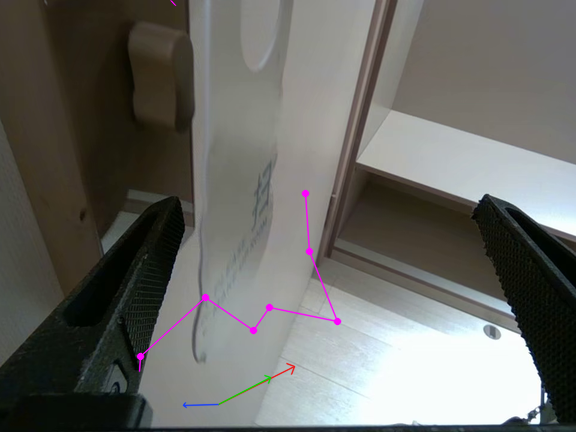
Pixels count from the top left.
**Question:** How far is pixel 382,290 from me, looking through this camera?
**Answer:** The camera is 4.2 feet from pixel 382,290.

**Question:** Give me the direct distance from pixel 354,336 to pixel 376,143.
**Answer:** It comes to 2.0 feet.

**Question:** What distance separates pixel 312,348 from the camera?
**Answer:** 3.7 feet or so.

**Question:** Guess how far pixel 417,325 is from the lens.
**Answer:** I'd estimate 4.0 feet.

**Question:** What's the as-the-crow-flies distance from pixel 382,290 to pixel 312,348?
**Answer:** ~1.0 feet

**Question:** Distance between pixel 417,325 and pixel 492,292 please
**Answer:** approx 1.0 feet

